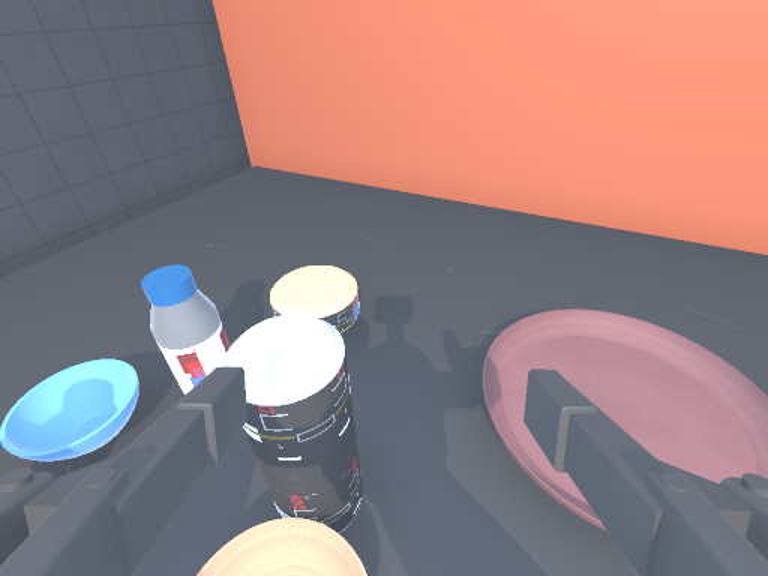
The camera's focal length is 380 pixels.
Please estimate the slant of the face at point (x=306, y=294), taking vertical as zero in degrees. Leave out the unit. 90
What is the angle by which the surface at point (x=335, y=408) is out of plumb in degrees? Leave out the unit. 0
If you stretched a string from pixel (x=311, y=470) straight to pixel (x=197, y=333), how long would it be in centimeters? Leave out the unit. 14
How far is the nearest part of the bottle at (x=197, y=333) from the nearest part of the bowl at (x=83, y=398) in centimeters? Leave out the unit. 2
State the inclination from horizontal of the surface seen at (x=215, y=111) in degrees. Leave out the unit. 90
